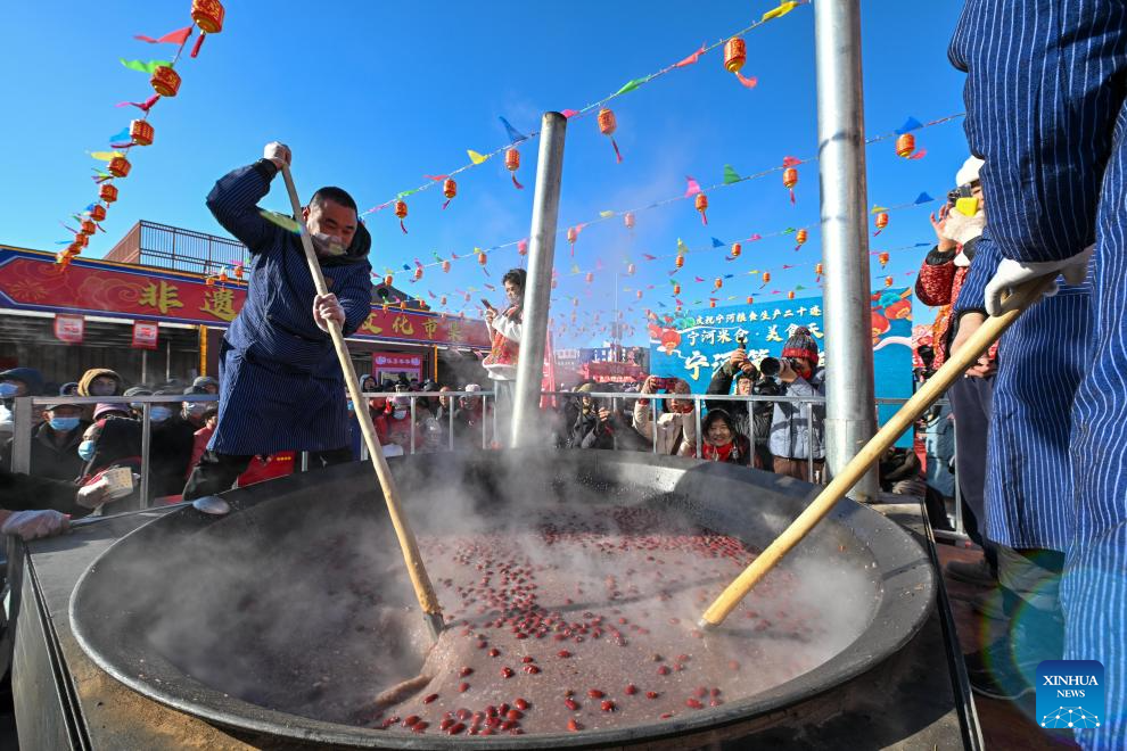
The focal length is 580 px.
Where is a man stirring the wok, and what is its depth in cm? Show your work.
Location: (286, 330)
Edges: (228, 487), (286, 146)
Apparent size = sqrt((286 - 228)^2 + (487 - 146)^2) = 346 px
Actual size: about 144.6 cm
Depth = focal length * actual size / apparent size = 580 * 144.6 / 346 = 242.4 cm
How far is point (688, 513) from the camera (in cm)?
239.8
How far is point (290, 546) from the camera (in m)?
2.037
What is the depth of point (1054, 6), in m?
1.077
